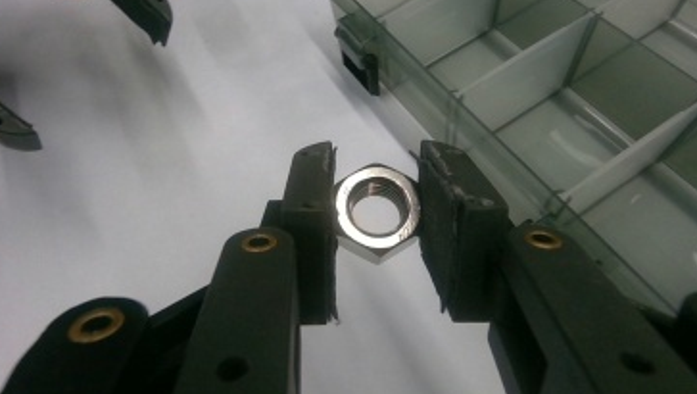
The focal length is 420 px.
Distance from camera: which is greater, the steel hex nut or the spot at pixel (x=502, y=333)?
the steel hex nut
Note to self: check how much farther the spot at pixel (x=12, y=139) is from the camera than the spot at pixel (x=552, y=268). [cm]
approx. 8.5 centimetres
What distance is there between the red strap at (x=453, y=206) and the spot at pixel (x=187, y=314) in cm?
not in the image
